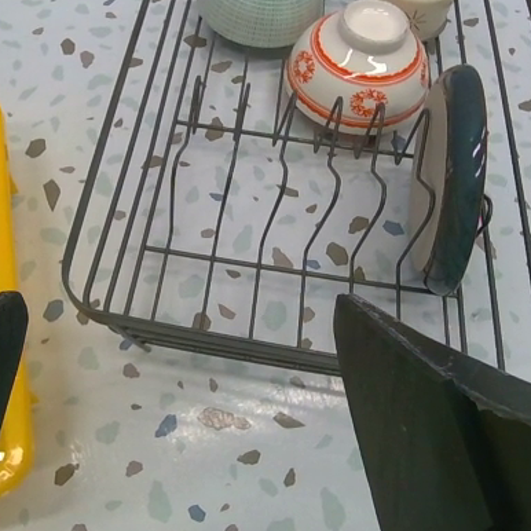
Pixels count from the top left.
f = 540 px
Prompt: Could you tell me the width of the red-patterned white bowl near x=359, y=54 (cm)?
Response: around 9.8 cm

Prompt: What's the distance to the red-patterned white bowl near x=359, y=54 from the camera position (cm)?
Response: around 37.8 cm

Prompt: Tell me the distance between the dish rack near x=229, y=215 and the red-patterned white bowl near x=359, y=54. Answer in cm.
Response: around 14.7 cm

